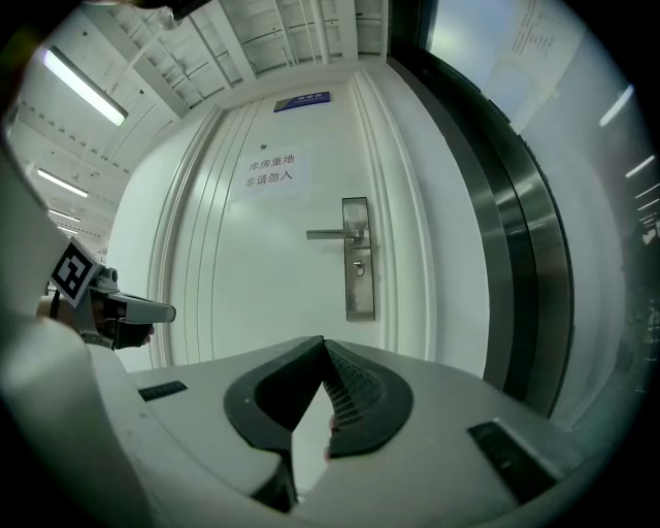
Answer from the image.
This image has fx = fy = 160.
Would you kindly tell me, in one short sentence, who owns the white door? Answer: I'm afraid the photo can't tell me who owns the door.
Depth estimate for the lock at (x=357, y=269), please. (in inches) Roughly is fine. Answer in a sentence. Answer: The lock at (x=357, y=269) sits about 15 inches away.
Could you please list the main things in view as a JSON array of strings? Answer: ["white door", "metal lever handle", "paper sign with red Chinese text", "blue sign", "ceiling strip lights", "black-and-white square marker", "gripper jaws"]
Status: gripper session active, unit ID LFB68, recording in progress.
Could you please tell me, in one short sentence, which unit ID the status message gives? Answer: The unit ID given is LFB68.
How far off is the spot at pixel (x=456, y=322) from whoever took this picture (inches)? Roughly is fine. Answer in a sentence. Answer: Its depth is about 12 inches.
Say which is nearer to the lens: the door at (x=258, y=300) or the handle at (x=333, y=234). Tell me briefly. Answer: the handle
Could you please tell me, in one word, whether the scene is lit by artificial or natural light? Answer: Artificial
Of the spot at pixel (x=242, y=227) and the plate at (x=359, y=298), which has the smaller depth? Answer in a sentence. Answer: The plate at (x=359, y=298) is the nearer one.
